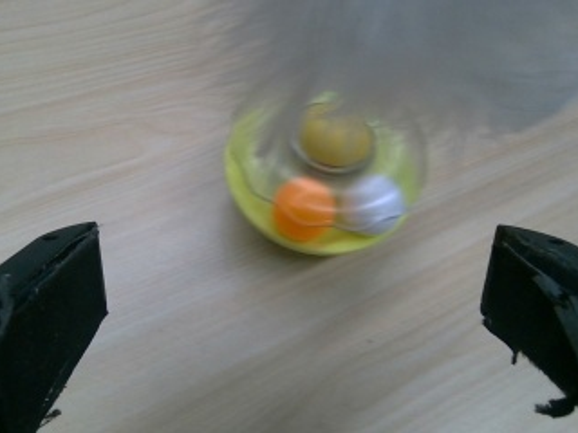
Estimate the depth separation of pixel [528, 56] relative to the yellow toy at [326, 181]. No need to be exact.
about 16 centimeters
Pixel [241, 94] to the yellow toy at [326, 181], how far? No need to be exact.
about 12 centimeters
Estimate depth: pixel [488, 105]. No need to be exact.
about 28 centimeters
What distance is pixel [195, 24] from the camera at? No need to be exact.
about 28 centimeters
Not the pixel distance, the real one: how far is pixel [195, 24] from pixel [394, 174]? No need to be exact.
about 20 centimeters
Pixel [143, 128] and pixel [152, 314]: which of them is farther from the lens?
pixel [143, 128]
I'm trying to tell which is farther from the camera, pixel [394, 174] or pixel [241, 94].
pixel [241, 94]
